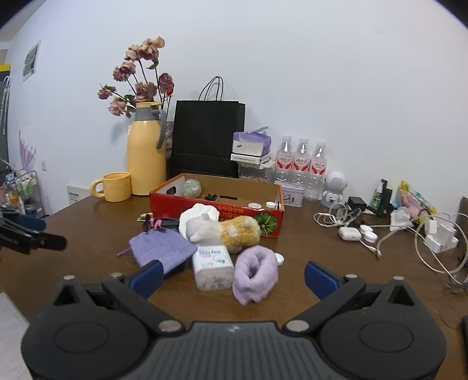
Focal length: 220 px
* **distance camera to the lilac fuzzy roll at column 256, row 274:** 31 cm
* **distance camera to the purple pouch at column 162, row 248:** 36 cm
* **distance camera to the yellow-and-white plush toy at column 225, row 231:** 39 cm
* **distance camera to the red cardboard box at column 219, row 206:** 49 cm
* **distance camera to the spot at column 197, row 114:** 71 cm
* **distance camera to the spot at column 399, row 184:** 68 cm
